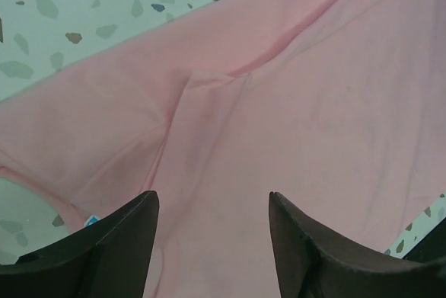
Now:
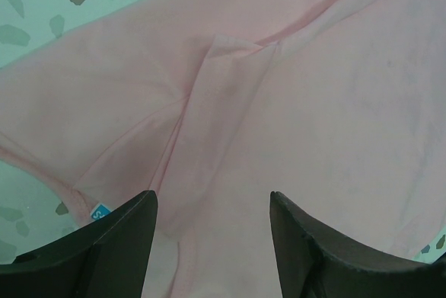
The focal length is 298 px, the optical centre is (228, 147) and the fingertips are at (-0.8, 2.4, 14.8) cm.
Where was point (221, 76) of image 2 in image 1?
[199, 104]
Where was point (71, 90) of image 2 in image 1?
[69, 116]
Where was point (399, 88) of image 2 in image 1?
[358, 111]
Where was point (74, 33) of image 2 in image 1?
[71, 68]
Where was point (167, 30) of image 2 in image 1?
[153, 65]
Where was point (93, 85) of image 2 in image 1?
[88, 112]
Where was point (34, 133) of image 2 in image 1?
[36, 155]
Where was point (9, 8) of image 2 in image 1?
[15, 47]
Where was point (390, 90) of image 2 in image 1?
[350, 112]
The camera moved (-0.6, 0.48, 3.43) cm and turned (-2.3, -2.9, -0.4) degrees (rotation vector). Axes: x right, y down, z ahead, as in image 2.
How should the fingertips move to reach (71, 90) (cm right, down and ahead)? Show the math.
In image 1: (69, 116)
Lens distortion: small
Corrected for the turn = (69, 116) rotated by (2.3, 2.9, 0.4) degrees = (87, 104)
Parallax in x = 87 − 71 = 16 px
Pixels from centre = 87 − 228 = -141 px
Depth = (focal length × move right − pixels from centre × move ahead) ÷ parallax = (298 × (-0.6) − (-141) × 3.43) ÷ 16 = (-178.8 − (-483.63)) ÷ 16 = 304.83 ÷ 16 = 19.1 cm
Right of the camera = (x − centre x) × depth ÷ focal length = (71 − 228) × 19.1 ÷ 298 = -10.1 cm
Down from the camera = (y − centre y) × depth ÷ focal length = (90 − 147) × 19.1 ÷ 298 = -3.7 cm
Offset = (right, down, depth) − fingertips = (-10.1, -3.7, 19.1) − (-0.8, 2.4, 14.8) = (-9.3, -6.1, 4.3) cm
If I closed now, would that point be between the fingertips? no
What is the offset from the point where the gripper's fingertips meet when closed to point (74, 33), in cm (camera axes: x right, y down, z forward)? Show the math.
In image 1: (71, 68)
Lens distortion: small
Corrected for the turn = (71, 68) rotated by (2.3, 2.9, 0.4) degrees = (89, 56)
Parallax in y = 56 − 33 = 23 px
Pixels from centre = 56 − 147 = -91 px
Depth = (focal length × move down − pixels from centre × move ahead) ÷ parallax = (298 × 0.48 − (-91) × 3.43) ÷ 23 = (143.04 − (-312.13)) ÷ 23 = 455.17 ÷ 23 = 19.8 cm
Right of the camera ≈ -10.4 cm
Down from the camera ≈ -7.7 cm
Offset = (right, down, depth) − fingertips = (-10.4, -7.7, 19.8) − (-0.8, 2.4, 14.8) = (-9.6, -10.1, 5.0) cm
If I closed now, would that point be between the fingertips? no
